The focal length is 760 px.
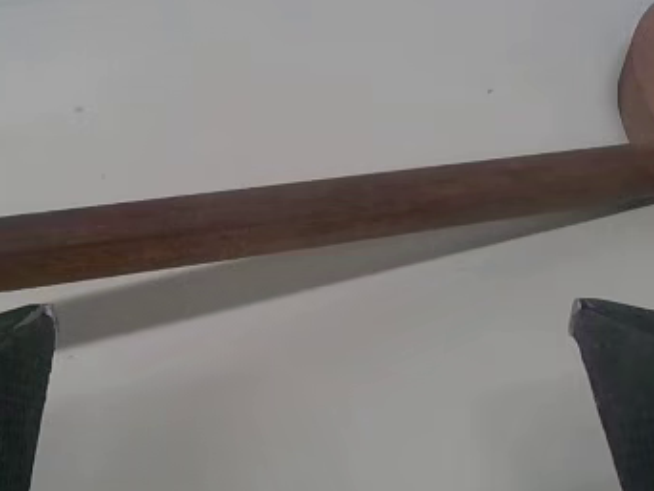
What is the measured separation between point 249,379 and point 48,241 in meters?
0.043

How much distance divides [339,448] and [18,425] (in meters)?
0.058

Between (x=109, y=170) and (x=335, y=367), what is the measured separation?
0.073 m

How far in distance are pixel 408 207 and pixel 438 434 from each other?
0.043 m

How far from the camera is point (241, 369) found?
13.6 centimetres

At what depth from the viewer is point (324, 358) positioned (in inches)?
5.48

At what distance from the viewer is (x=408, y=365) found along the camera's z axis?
5.47 inches

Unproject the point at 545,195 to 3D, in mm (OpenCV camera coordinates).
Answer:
(45, -10, 163)

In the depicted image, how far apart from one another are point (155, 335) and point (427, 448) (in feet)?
0.175

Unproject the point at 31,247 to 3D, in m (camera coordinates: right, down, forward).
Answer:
(-0.047, 0.000, 0.115)

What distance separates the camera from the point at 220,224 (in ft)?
0.429

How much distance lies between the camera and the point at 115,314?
0.143 meters

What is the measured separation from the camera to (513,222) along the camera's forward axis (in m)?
0.172

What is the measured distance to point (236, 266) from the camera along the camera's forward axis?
0.154 m

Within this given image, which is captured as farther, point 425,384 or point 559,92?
point 559,92

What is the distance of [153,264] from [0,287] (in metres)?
0.026

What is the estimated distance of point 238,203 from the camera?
133 millimetres

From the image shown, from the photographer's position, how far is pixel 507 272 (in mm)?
160

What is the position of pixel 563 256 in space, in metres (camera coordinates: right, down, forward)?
(0.050, 0.003, 0.166)

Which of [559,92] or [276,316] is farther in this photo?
[559,92]
